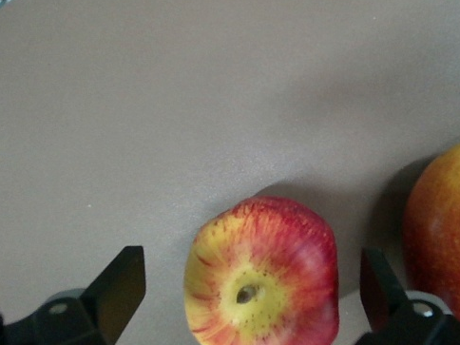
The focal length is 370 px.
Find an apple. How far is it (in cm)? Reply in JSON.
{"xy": [260, 274], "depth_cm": 14.1}
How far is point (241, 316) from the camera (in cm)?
14.0
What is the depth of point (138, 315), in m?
0.215
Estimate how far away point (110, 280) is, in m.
0.122
